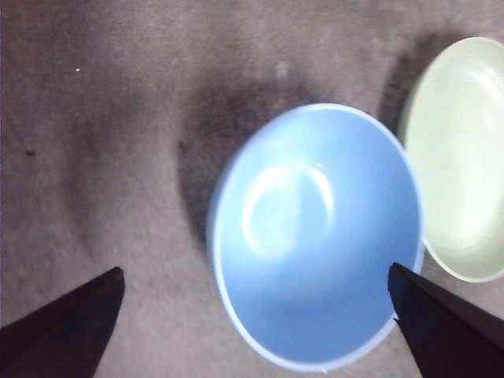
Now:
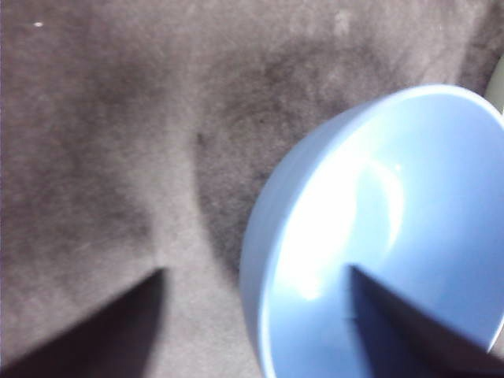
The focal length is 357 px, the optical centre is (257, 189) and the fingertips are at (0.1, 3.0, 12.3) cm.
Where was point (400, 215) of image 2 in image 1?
[333, 207]
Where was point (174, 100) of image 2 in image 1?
[163, 119]
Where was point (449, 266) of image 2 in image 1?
[369, 243]
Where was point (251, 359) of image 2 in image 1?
[222, 320]
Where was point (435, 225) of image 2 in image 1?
[358, 212]
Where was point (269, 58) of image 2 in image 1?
[229, 93]
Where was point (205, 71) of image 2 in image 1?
[184, 100]
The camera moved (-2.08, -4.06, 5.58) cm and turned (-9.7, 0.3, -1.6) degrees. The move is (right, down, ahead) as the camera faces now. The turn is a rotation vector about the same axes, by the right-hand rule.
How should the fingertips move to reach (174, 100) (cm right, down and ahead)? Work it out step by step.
Match in image 1: (163, 119)
Lens distortion: small
With the camera's turn undone = (163, 119) rotated by (9.7, -0.3, 1.6) degrees = (159, 50)
Parallax in y = 50 - 100 = -50 px
Pixels from centre = 50 - 189 = -139 px
Depth = (focal length · move down - pixels from centre · move ahead) / parallax = (357 · (-4.06) - (-139) · 5.58) / (-50) = (-1449.42 - (-775.62)) / (-50) = -673.8 / (-50) = 13.5 cm
Right of the camera = (x - centre x) · depth / focal length = (174 - 257) · 13.5 / 357 = -3.1 cm
Down from the camera = (y - centre y) · depth / focal length = (100 - 189) · 13.5 / 357 = -3.4 cm
Offset = (right, down, depth) - fingertips = (-3.1, -3.4, 13.5) - (0.1, 3.0, 12.3) = (-3.2, -6.4, 1.2) cm
Between the fingers? no
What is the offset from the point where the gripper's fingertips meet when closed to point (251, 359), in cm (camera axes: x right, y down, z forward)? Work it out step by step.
Match in image 1: (222, 320)
Lens distortion: small
With the camera's turn undone = (222, 320) rotated by (9.7, -0.3, 1.6) degrees = (219, 254)
Parallax in y = 254 - 359 = -105 px
Pixels from centre = 254 - 189 = 65 px
Depth = (focal length · move down - pixels from centre · move ahead) / parallax = (357 · (-4.06) - 65 · 5.58) / (-105) = (-1449.42 - 362.7) / (-105) = -1812.12 / (-105) = 17.3 cm
Right of the camera = (x - centre x) · depth / focal length = (251 - 257) · 17.3 / 357 = -0.3 cm
Down from the camera = (y - centre y) · depth / focal length = (359 - 189) · 17.3 / 357 = 8.2 cm
Offset = (right, down, depth) - fingertips = (-0.3, 8.2, 17.3) - (0.1, 3.0, 12.3) = (-0.4, 5.2, 5.0) cm
Between the fingers? no
